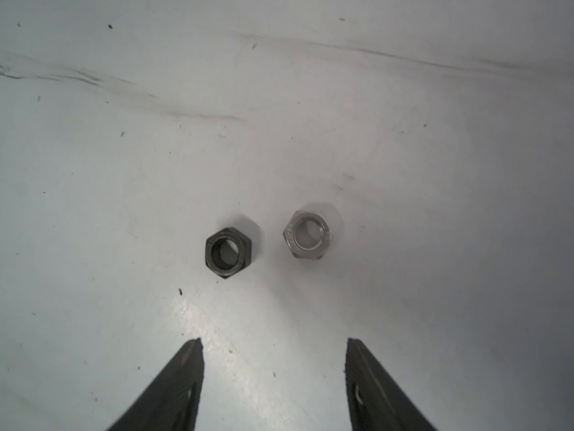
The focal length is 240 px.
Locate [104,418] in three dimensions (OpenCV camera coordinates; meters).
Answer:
(-0.112, 0.116, 0.143)

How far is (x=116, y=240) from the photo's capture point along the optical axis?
0.148 metres

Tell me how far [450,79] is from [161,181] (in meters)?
0.174

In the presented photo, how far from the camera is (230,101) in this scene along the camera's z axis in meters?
0.146

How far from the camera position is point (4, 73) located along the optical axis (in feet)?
0.534

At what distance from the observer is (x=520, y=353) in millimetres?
124

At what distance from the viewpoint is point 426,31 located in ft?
0.450

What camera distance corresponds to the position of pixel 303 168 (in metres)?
0.139

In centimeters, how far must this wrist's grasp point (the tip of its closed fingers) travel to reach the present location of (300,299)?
4.2

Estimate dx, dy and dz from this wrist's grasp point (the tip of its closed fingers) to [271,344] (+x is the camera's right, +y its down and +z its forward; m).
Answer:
(-0.006, 0.017, 0.040)

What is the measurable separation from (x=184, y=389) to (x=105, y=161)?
0.467 ft

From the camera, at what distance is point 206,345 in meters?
0.139

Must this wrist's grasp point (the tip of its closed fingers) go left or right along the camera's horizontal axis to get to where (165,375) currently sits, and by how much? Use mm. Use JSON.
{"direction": "left", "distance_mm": 33}

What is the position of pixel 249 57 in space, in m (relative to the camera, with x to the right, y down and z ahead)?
(-0.023, -0.089, 0.146)

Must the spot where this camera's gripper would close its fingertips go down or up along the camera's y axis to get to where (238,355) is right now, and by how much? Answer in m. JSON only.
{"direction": "down", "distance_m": 0.024}

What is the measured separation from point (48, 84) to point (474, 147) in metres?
0.269

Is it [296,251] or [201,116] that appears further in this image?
[201,116]

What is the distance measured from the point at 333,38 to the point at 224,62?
67mm

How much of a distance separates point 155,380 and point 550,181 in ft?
0.626

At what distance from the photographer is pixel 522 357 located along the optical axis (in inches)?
4.86

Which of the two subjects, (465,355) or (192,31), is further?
(192,31)

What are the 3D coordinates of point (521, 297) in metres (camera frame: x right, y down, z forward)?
(0.116, 0.038, 0.125)

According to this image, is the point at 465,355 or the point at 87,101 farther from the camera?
the point at 87,101

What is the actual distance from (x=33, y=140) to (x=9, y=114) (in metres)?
0.028

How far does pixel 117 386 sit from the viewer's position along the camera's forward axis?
143mm
